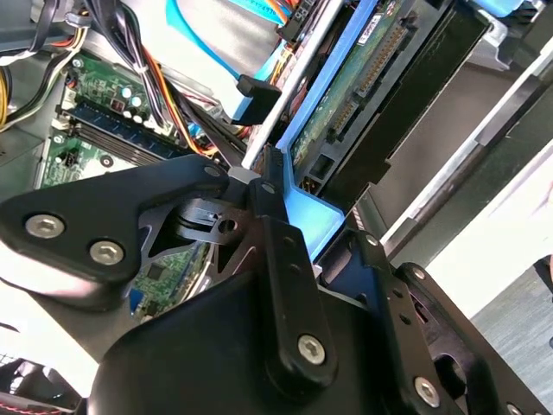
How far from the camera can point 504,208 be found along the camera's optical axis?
360mm

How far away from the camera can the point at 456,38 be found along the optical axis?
0.120 meters

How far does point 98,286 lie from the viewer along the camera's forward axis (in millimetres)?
61

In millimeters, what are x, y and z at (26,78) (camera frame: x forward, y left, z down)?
(286, 211, -108)

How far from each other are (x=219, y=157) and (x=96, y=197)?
235 millimetres

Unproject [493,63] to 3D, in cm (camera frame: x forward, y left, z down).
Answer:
(15.0, -9.7, -6.3)

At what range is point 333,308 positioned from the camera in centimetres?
8.6

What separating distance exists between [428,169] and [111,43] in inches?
8.21

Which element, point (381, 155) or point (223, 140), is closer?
point (381, 155)

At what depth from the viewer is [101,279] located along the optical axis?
61 millimetres

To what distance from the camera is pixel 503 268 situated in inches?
15.74

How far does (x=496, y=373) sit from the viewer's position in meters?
0.085

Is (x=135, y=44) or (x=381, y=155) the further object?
(x=135, y=44)

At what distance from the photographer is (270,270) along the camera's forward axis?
0.252 ft

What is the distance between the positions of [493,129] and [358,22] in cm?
7.3

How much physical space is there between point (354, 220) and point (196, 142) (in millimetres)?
176

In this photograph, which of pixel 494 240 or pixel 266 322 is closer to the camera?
pixel 266 322

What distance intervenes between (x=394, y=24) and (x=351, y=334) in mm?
107

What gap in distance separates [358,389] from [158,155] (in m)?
0.265

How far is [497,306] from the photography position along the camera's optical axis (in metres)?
1.622

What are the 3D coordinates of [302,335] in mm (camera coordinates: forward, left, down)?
(65, -5, 25)

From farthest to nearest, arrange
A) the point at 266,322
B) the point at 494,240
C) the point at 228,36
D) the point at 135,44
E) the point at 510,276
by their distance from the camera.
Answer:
the point at 510,276 → the point at 494,240 → the point at 228,36 → the point at 135,44 → the point at 266,322

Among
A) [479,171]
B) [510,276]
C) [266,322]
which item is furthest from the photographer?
[510,276]
